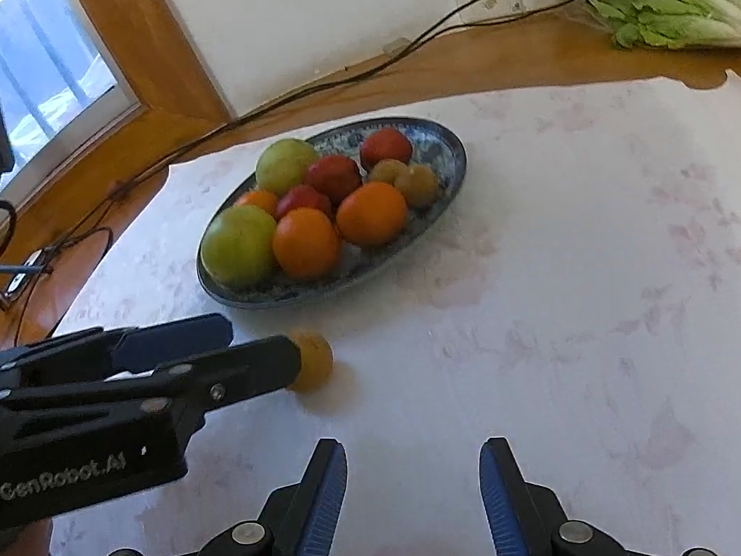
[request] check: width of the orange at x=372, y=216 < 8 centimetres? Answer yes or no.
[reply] Yes.
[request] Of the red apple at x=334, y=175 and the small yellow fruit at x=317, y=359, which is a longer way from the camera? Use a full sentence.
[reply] Of the red apple at x=334, y=175 and the small yellow fruit at x=317, y=359, the camera is farther from the red apple.
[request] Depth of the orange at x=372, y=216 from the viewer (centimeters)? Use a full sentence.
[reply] The scene depth at the orange at x=372, y=216 is 20.1 centimetres.
